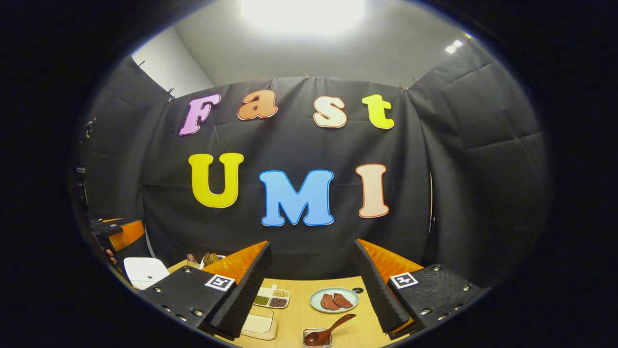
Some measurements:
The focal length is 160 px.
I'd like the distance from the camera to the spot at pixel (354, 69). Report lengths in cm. around 142.5 cm
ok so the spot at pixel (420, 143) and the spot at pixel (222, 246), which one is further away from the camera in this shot the spot at pixel (420, 143)
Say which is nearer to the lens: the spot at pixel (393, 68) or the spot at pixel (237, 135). the spot at pixel (237, 135)
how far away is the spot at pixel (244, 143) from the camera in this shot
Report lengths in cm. around 74.2 cm
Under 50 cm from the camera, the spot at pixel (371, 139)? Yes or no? no
